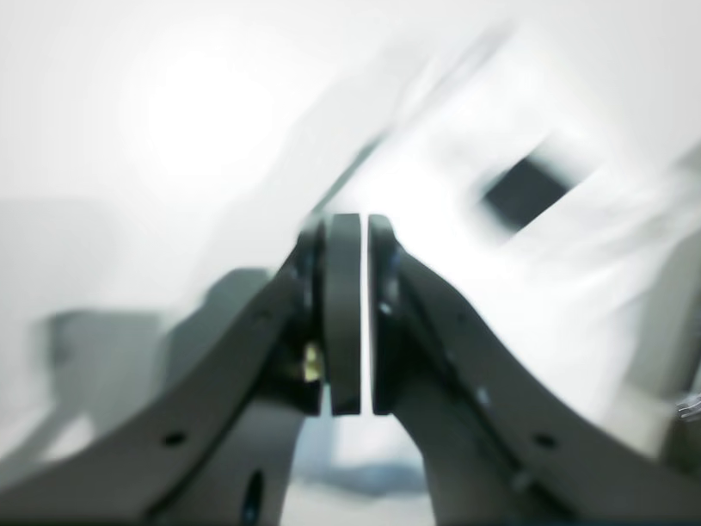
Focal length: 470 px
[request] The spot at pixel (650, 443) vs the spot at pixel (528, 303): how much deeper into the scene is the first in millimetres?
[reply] approx. 57 millimetres
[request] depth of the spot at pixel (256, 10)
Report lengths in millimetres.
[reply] approx. 180 millimetres
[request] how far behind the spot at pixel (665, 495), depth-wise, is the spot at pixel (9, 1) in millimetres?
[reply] approx. 103 millimetres
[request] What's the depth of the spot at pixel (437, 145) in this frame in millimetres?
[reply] approx. 217 millimetres
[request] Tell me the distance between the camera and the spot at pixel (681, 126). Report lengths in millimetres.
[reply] approx. 286 millimetres
